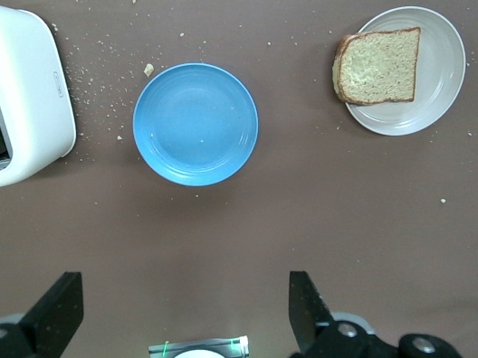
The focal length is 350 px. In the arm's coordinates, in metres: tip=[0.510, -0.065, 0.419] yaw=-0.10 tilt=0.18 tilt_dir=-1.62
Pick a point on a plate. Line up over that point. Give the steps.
Plate: at (195, 111)
Where the gripper would land: (200, 115)
Error right in the picture ~ -0.009 m
Error up in the picture ~ 0.006 m
Picture right, in the arm's axes = (cos(yaw), sin(yaw)) = (cos(-0.10), sin(-0.10)) = (0.995, -0.100)
Picture up, in the arm's axes = (-sin(yaw), cos(yaw)) = (0.100, 0.995)
Move = error right * picture right + error up * picture up = -0.009 * (0.995, -0.100) + 0.006 * (0.100, 0.995) = (-0.008, 0.007) m
Goal = tip + move = (0.510, -0.065) + (-0.008, 0.007) = (0.502, -0.058) m
Distance to move = sqrt((-0.008)**2 + 0.007**2) = 0.011 m
Lined up to begin with (within 0.02 m)? 0.011 < 0.02, so yes
